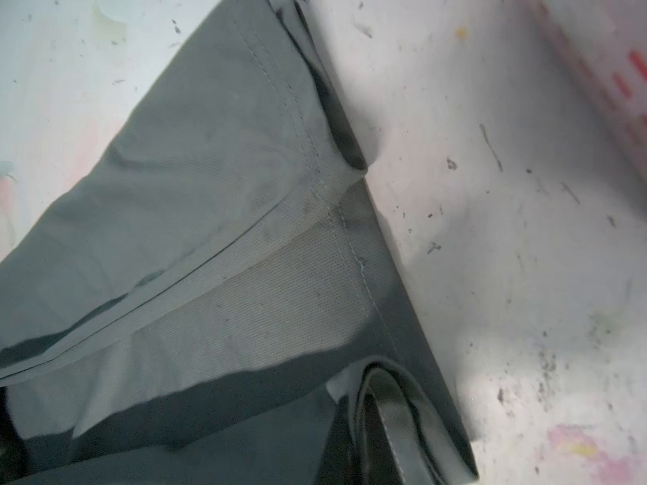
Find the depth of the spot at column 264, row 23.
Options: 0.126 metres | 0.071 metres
0.126 metres
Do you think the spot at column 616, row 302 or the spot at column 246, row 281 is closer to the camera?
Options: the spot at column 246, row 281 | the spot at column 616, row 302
the spot at column 616, row 302
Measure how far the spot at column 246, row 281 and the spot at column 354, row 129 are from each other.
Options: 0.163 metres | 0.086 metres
0.086 metres
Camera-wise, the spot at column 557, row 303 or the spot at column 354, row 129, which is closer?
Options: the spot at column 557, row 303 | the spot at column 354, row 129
the spot at column 557, row 303
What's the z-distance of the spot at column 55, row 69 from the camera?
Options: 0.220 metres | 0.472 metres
0.220 metres
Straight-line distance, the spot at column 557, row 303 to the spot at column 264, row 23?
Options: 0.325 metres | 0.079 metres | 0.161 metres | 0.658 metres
0.161 metres
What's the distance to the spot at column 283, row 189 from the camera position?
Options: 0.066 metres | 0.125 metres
0.125 metres
